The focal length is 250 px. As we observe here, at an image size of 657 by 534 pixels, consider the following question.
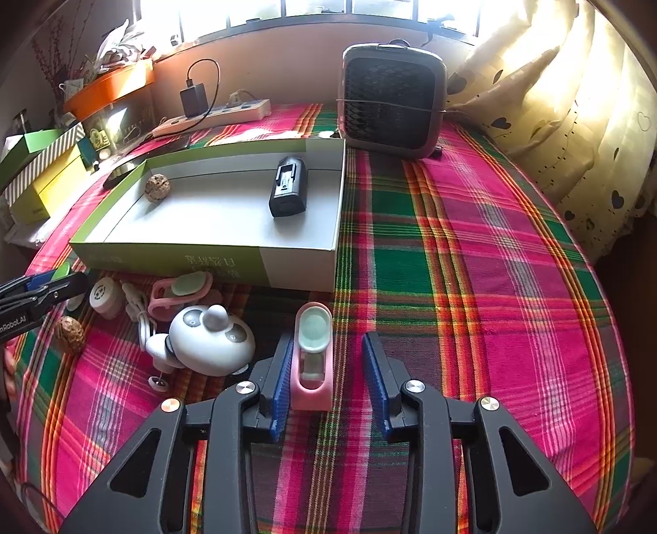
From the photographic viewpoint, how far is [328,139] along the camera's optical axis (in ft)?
0.69

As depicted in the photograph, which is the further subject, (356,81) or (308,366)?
(356,81)

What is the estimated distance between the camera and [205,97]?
37.9 centimetres

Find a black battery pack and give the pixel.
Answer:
(288, 192)

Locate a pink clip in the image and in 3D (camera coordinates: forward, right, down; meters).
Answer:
(180, 294), at (0.122, -0.080, 0.010)

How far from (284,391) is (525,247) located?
0.22 m

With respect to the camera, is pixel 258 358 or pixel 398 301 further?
pixel 398 301

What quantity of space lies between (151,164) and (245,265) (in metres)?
0.23

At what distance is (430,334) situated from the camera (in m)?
0.13

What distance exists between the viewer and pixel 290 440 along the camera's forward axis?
9.8 cm

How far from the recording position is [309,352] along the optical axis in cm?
10.0

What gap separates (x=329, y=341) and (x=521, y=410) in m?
0.12

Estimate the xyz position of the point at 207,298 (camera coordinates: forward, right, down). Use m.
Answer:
(0.135, -0.069, 0.013)

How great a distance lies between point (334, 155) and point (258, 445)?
9.20 inches

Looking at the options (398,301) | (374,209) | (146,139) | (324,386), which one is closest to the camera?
(324,386)

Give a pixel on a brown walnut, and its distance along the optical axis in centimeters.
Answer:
(157, 187), 20.2 centimeters

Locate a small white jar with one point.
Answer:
(106,296)

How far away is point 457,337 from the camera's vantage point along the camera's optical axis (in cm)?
12.9

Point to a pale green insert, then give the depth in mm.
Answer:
(315, 327), 108 mm

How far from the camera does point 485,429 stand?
0.172 ft

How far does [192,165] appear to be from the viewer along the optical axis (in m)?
0.23

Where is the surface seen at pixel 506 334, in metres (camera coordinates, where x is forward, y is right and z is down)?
(0.127, 0.113, 0.037)

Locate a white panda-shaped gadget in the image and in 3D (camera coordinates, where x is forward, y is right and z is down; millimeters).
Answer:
(211, 341), at (106, -53, 30)
